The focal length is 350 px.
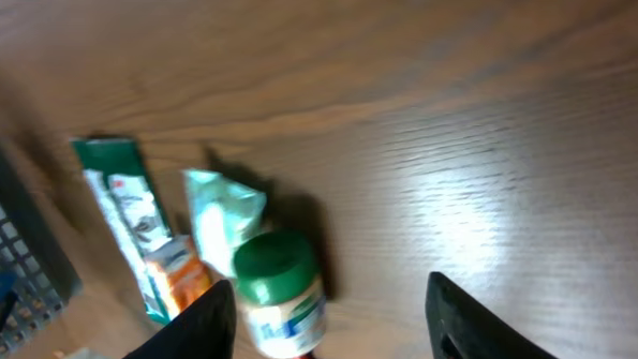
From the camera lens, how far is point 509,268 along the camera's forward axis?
0.706ft

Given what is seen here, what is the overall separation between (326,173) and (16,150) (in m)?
0.611

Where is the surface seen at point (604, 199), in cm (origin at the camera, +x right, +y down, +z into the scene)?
(14.5, 1.0, 17.3)

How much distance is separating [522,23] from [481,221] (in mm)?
112

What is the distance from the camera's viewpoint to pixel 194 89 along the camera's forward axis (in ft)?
0.972

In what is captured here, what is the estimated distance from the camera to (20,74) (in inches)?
18.04

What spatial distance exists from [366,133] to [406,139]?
0.090 ft

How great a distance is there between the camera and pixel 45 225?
2.172 ft

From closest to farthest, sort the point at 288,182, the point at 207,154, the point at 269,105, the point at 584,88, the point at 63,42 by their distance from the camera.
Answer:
the point at 584,88, the point at 269,105, the point at 288,182, the point at 207,154, the point at 63,42

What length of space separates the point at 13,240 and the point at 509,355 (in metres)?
0.814

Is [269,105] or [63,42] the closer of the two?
[269,105]

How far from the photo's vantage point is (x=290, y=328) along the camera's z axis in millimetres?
266

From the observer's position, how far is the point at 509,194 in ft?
0.645

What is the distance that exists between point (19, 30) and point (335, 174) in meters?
0.430

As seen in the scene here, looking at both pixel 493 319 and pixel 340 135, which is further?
pixel 340 135

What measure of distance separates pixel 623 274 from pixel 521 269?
0.048 m

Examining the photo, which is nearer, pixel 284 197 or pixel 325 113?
pixel 325 113

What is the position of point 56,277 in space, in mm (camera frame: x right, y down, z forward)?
(-507, 188, 671)

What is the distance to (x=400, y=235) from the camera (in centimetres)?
24.8

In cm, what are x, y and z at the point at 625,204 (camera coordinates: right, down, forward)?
(15.3, 1.2, 16.9)

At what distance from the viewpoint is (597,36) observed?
0.149m

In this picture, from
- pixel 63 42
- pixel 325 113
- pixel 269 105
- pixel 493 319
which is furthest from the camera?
pixel 63 42

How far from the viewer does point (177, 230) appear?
16.25 inches
